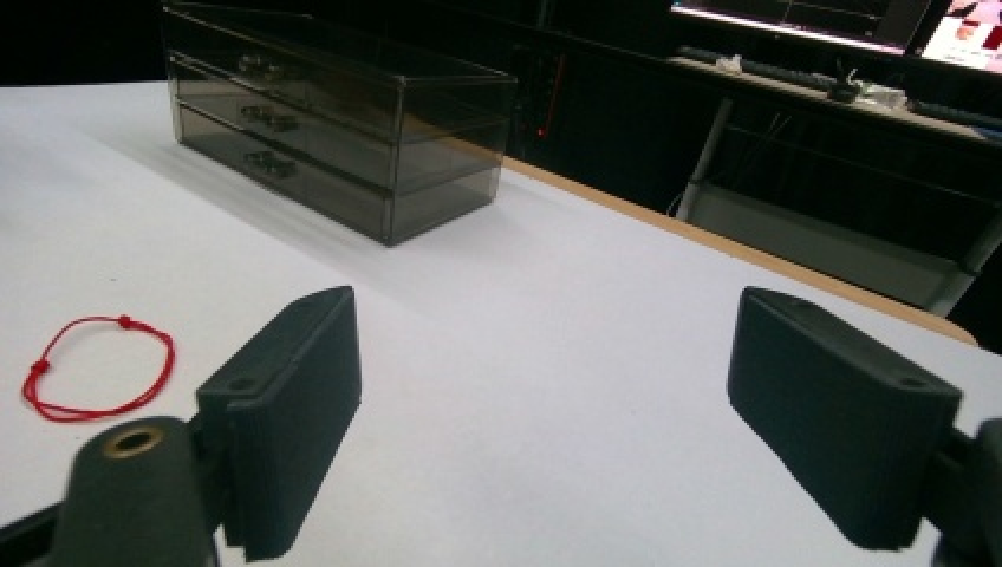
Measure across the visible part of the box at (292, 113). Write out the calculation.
Real span ≈ 26.3 cm
Endpoints: (170, 78), (497, 173)
Apparent span = sqrt((497 - 170)^2 + (173 - 78)^2) = 341 px
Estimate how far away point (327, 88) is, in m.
0.32
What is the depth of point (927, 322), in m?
0.46
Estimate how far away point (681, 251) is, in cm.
42.7
